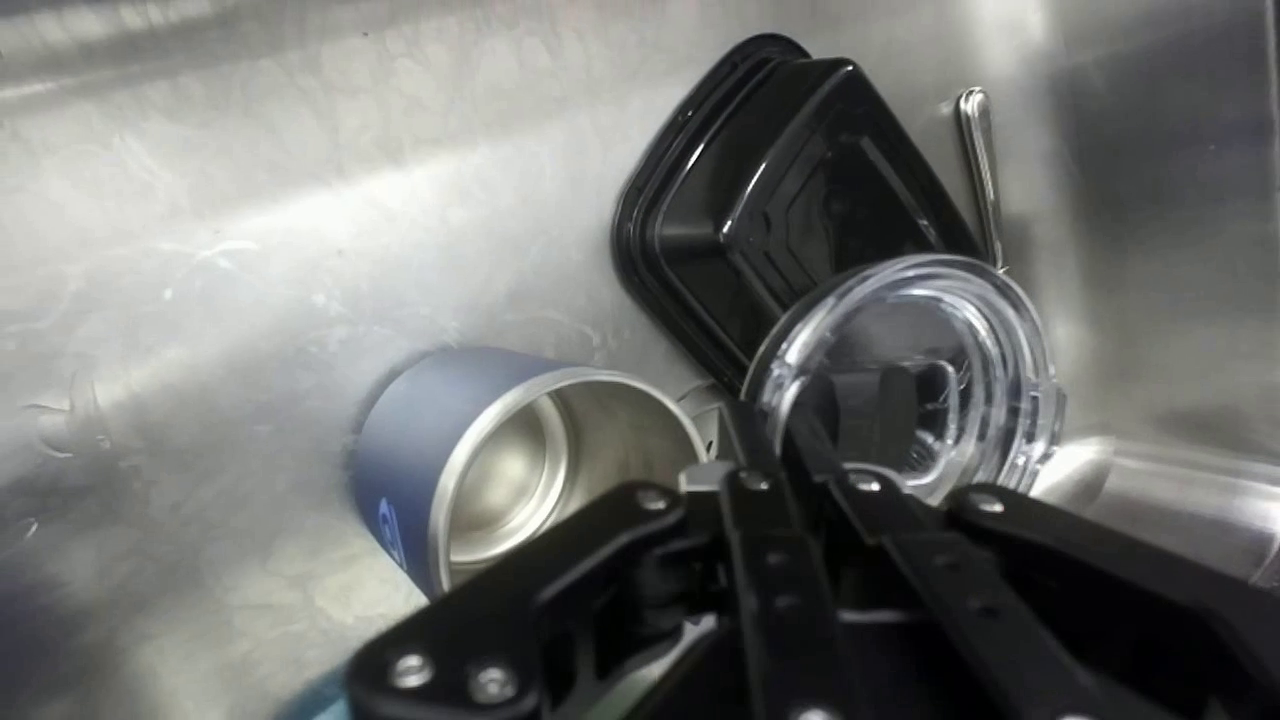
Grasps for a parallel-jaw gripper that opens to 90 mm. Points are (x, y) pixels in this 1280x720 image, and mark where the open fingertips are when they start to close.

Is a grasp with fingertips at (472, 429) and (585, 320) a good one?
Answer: No

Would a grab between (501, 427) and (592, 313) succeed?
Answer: No

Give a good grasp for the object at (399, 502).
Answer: [[397, 587], [531, 326]]

